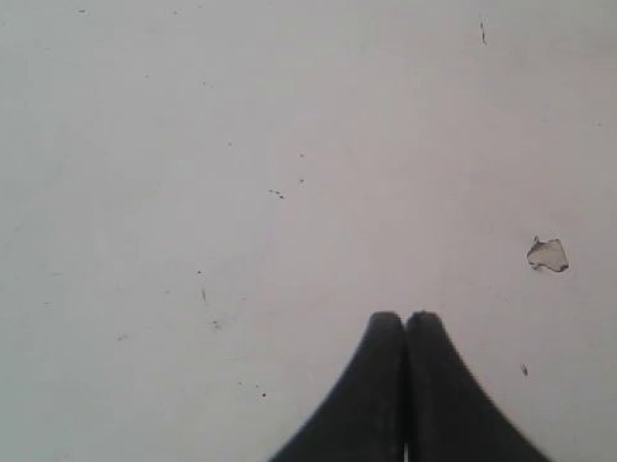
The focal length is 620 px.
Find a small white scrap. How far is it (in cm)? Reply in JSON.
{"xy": [547, 255], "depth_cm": 31.5}
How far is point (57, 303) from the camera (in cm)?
26.1
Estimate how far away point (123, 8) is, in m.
0.426
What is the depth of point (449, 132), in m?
0.376
